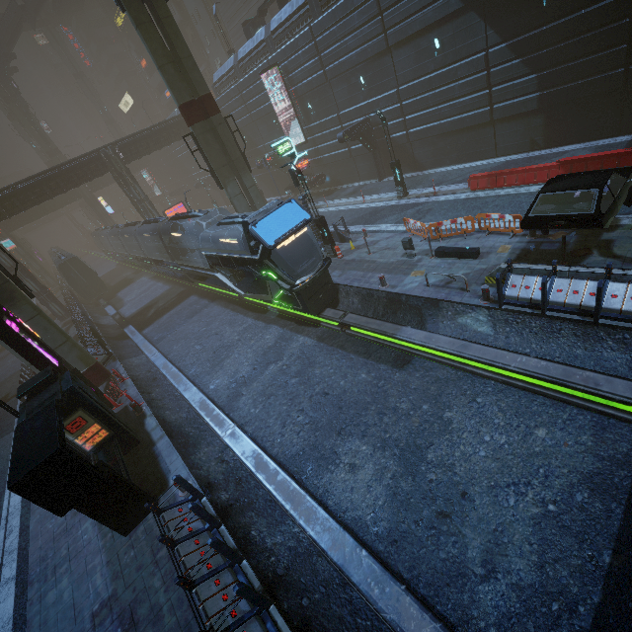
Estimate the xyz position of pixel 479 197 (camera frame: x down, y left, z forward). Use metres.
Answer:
(-6.45, -8.94, 17.28)

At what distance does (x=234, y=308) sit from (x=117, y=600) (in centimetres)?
1545

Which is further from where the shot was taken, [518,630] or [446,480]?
[446,480]

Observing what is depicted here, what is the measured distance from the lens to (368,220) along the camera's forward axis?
69.4 ft

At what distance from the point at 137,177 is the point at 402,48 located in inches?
2756

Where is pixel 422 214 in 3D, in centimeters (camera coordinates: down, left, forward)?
(-593, -622, 1852)

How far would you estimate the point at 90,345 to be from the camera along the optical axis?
70.3 ft

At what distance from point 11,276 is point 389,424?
704 inches

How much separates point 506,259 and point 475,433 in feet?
23.4

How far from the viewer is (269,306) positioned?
19.0m

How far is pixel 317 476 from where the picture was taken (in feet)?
31.0

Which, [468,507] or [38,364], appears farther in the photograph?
[38,364]

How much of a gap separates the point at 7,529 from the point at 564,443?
18.1 m

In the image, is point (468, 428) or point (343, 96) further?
point (343, 96)

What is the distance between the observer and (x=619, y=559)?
5836 millimetres

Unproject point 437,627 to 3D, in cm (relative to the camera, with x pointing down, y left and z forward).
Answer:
(547, -214, 555)

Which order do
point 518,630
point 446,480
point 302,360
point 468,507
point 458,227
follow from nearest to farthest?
point 518,630, point 468,507, point 446,480, point 302,360, point 458,227

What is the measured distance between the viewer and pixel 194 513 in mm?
7605

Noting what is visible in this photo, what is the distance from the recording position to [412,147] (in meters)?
24.4

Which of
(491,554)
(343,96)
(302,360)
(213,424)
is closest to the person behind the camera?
(491,554)

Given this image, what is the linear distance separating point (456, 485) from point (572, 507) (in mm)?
2250

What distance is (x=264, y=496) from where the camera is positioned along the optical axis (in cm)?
955

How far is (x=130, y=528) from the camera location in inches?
362
